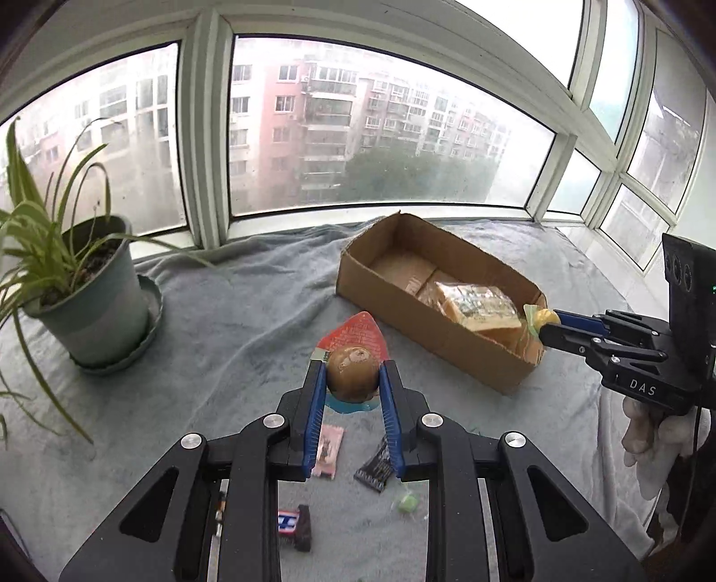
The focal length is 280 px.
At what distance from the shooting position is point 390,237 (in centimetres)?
41.0

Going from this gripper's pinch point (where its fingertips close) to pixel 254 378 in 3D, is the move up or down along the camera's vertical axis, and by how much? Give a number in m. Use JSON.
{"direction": "down", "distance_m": 0.041}

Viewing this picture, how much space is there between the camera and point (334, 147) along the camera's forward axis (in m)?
0.381

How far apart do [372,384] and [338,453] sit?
13.1cm

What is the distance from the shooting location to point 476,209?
60.3cm

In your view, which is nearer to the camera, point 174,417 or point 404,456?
point 404,456

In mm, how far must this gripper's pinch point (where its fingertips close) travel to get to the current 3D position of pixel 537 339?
156

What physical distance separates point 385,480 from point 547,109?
0.726 metres

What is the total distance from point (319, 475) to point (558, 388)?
1.053ft

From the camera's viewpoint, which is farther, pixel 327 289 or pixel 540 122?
pixel 540 122

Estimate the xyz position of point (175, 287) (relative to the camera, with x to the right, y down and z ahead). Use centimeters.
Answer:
(-22.6, -1.4, 29.9)

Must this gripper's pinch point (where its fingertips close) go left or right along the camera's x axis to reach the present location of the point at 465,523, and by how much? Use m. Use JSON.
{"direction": "right", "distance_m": 0.023}

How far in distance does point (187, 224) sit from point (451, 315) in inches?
15.12

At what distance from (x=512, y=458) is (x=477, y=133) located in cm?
59.7

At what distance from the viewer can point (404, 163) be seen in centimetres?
45.3

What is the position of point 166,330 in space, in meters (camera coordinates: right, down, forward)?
(-0.207, 0.036, 0.254)

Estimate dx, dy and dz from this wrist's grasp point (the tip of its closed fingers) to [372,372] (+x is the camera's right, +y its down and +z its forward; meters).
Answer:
(0.009, -0.003, -0.014)

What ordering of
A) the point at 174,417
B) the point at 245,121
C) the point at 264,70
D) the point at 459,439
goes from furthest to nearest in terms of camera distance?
the point at 245,121
the point at 264,70
the point at 174,417
the point at 459,439

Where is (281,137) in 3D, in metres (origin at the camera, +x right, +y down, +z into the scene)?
(-0.101, -0.227, 0.334)

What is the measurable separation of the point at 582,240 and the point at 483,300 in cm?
89.5

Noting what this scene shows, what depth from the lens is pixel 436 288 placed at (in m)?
0.335

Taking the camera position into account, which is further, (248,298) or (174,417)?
(248,298)

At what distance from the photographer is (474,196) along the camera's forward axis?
591 mm

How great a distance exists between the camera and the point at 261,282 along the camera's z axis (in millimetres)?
331

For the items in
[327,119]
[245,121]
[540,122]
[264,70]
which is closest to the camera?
[264,70]

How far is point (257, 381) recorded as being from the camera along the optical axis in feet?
0.786

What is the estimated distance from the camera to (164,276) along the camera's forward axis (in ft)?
0.993
